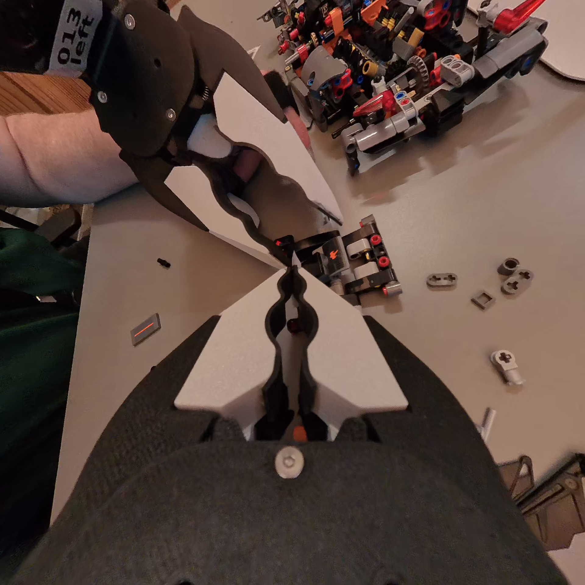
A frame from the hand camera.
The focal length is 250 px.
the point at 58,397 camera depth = 24.8 cm
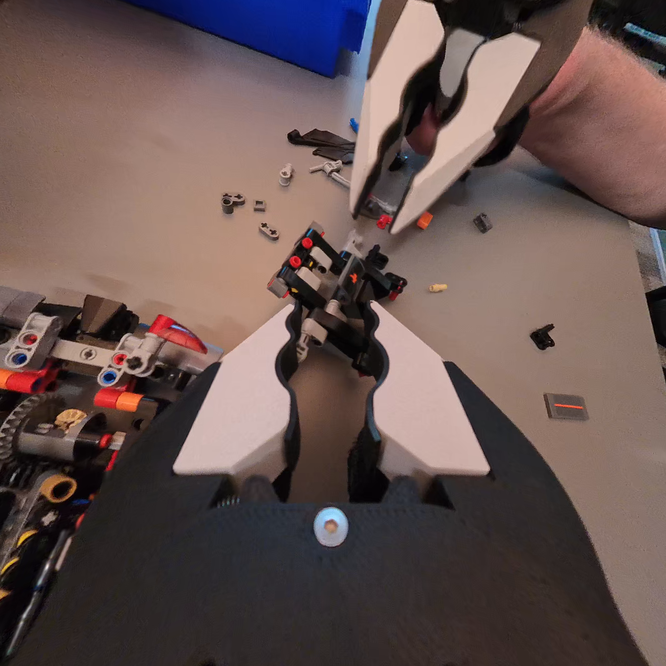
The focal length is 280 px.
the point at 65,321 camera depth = 12.3 cm
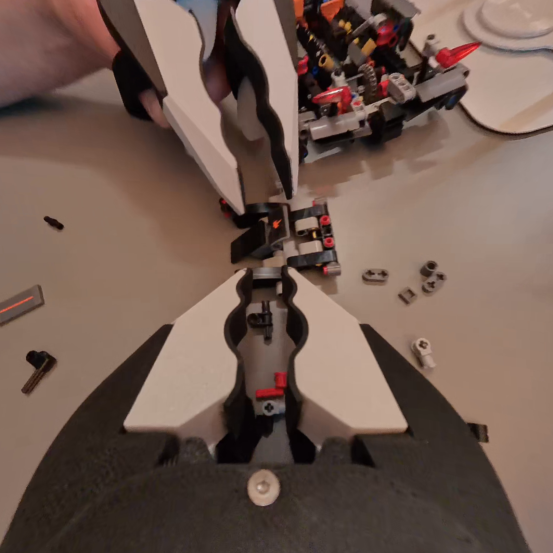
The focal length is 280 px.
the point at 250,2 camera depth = 15.2 cm
